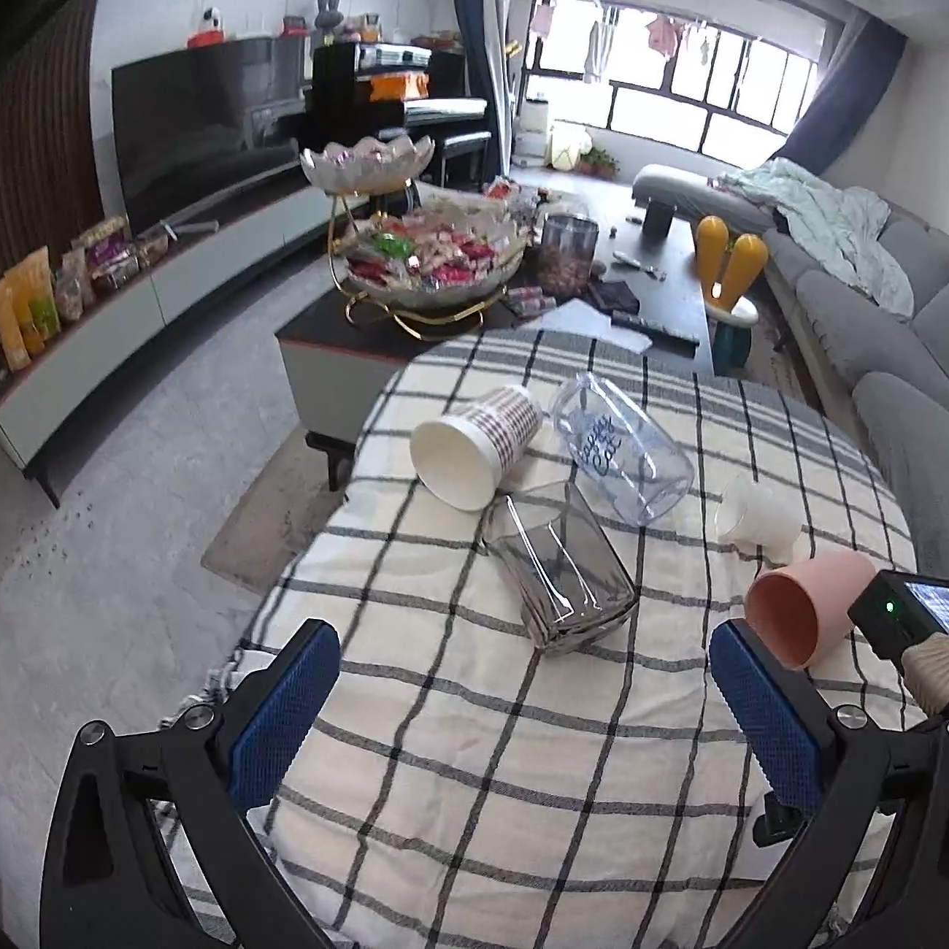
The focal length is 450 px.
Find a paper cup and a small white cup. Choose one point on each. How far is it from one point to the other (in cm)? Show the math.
Paper cup: at (476, 453), depth ≈ 28.9 cm
Small white cup: at (753, 515), depth ≈ 31.5 cm
Gap across the image ≈ 21.3 cm
Depth gap = 31.5 - 28.9 = 2.6 cm
Total distance = √(gap across the image² + depth gap²) = √(21.3² + 2.6²) = 21.5 cm
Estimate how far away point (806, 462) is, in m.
0.421
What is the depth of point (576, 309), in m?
0.709
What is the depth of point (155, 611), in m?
0.684
